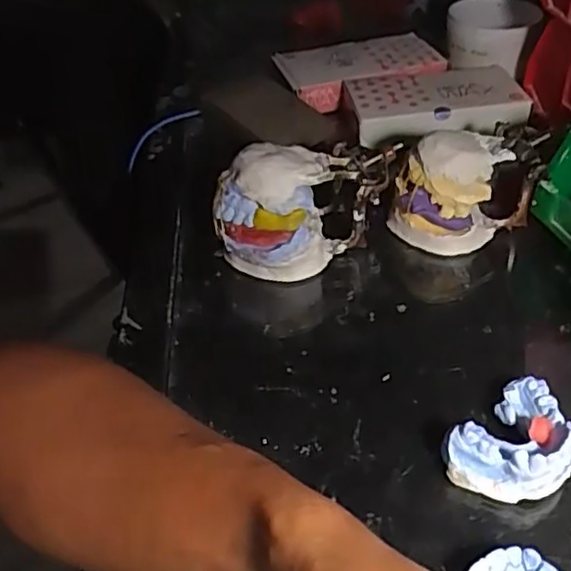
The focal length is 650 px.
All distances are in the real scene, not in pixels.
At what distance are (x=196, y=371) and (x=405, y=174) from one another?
0.651ft

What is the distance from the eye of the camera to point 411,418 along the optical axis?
1.132 ft

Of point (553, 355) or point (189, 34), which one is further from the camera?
point (189, 34)

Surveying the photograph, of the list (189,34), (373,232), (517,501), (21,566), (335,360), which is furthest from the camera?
(21,566)

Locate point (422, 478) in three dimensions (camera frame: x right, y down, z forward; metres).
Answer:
(0.069, 0.097, 0.322)

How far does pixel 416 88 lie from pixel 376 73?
0.140ft

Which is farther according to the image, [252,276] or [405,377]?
[252,276]

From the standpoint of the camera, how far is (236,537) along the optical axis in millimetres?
215

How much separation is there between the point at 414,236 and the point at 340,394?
14.6 centimetres

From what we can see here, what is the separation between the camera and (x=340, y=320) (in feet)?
1.338

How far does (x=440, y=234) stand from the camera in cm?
44.9

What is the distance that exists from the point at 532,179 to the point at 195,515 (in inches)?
12.70

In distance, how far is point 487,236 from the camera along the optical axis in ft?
1.509

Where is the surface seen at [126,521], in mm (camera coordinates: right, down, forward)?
(-60, 89, 248)

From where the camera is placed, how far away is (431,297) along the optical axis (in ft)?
1.622

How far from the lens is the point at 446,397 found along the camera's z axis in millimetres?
356

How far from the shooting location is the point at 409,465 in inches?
12.88

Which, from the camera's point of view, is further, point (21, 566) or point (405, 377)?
point (21, 566)

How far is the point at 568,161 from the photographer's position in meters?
0.418

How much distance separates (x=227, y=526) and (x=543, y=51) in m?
0.498

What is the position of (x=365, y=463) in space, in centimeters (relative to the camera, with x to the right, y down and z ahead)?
(4.1, 9.1, 33.2)

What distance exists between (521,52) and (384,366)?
0.366 m

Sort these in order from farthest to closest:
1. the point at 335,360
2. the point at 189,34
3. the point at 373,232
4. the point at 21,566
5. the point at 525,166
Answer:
the point at 21,566 > the point at 189,34 > the point at 373,232 > the point at 525,166 > the point at 335,360
